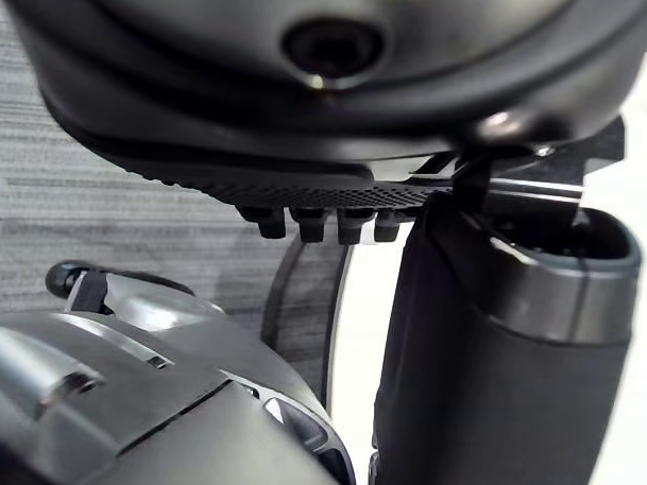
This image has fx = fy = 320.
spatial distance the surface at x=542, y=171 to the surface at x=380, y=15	34 mm
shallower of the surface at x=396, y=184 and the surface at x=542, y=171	The surface at x=542, y=171
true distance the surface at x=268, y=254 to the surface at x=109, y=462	534 mm
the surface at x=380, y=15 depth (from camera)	40 mm
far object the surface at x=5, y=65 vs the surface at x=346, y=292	The surface at x=5, y=65
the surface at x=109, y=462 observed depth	88 mm
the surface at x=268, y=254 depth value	618 mm
